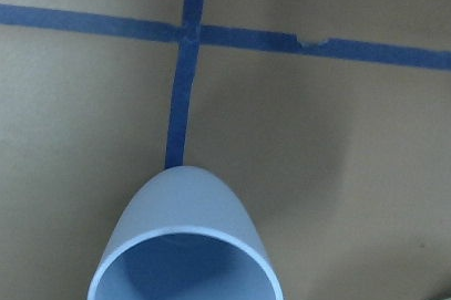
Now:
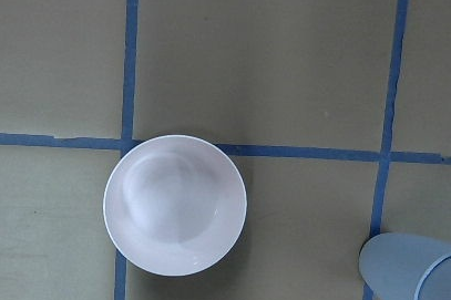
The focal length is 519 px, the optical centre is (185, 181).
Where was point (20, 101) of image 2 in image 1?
out of view
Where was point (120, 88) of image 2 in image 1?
out of view
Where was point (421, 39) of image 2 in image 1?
out of view
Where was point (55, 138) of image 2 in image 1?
out of view
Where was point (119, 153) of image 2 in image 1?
out of view
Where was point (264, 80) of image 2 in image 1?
out of view
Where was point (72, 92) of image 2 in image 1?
out of view
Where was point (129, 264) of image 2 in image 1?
out of view
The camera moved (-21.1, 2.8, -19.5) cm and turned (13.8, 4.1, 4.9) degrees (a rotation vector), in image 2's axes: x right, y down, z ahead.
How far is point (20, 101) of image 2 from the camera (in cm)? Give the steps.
Match in image 1: out of view, so can't triangulate
Depth ≈ 44.7 cm
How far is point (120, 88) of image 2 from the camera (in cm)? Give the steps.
Match in image 1: out of view, so can't triangulate
Depth ≈ 45.2 cm
